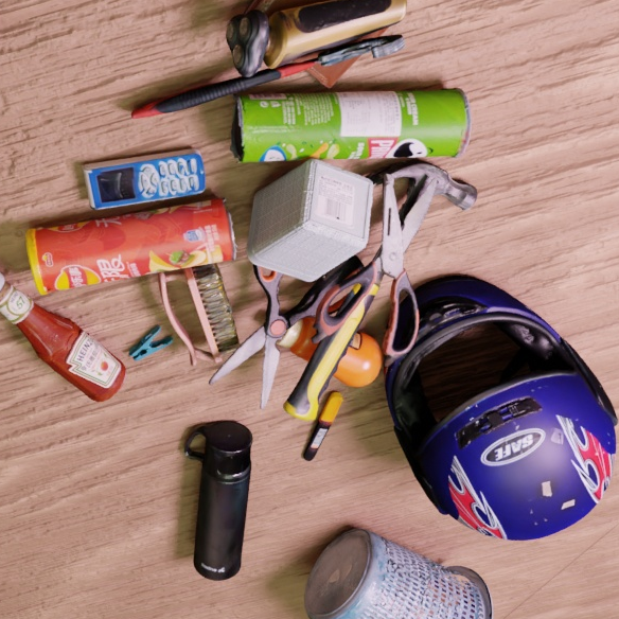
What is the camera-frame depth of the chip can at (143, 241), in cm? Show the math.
Opposite edges: (29, 263), (232, 226)
Actual size across the line of sight ≈ 22.0 cm
Size in pixels = √((232 - 29)² + (263 - 226)²) = 206 px
Focal length ≈ 970 px
Distance from the camera = focal length · actual size / size in pixels = 970 · 22.0 / 206 = 103.6 cm
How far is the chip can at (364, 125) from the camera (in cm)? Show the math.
Opposite edges: (232, 128), (469, 122)
Actual size across the line of sight ≈ 24.0 cm
Size in pixels = √((469 - 232)² + (128 - 122)²) = 237 px
Distance from the camera = focal length · actual size / size in pixels = 970 · 24.0 / 237 = 98.2 cm
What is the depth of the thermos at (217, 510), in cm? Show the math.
Opposite edges: (217, 420), (217, 580)
Actual size across the line of sight ≈ 21.5 cm
Size in pixels = 580 - 420 = 160 px
Distance from the camera = focal length · actual size / size in pixels = 970 · 21.5 / 160 = 130.3 cm
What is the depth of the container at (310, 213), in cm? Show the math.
Opposite edges: (250, 220), (370, 220)
Actual size across the line of sight ≈ 12.4 cm
Size in pixels = 370 - 250 = 120 px
Distance from the camera = focal length · actual size / size in pixels = 970 · 12.4 / 120 = 100.2 cm
